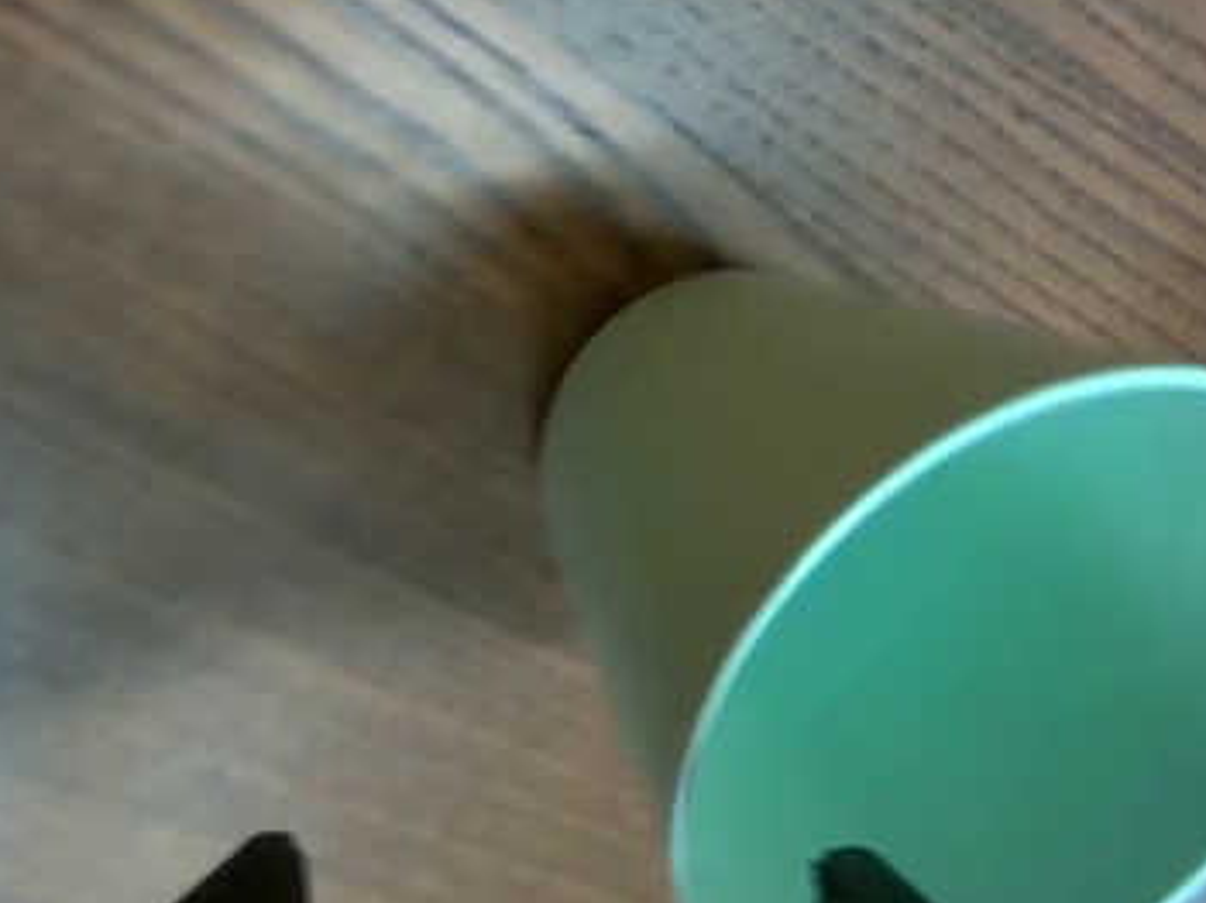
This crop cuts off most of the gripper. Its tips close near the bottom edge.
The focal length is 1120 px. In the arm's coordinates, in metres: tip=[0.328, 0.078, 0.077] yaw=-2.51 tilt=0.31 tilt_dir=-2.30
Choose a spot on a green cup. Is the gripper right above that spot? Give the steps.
Green cup: at (963, 554)
Where the gripper would land: (395, 506)
Error right in the picture ≈ 0.077 m
Error up in the picture ≈ -0.002 m
Picture right, in the arm's axes = (cos(yaw), sin(yaw)) = (cos(-2.51), sin(-2.51)) = (-0.807, -0.590)
Picture up, in the arm's axes = (-sin(yaw), cos(yaw)) = (0.590, -0.807)
Move = error right * picture right + error up * picture up = 0.077 * (-0.807, -0.590) + (-0.002) * (0.590, -0.807) = (-0.063, -0.044) m
Target = tip + move = (0.328, 0.078) + (-0.063, -0.044) = (0.265, 0.034) m
Length of the move = sqrt((-0.063)^2 + (-0.044)^2) = 0.077 m
Lined up (within 0.02 m)? 0.077 >= 0.02, so no
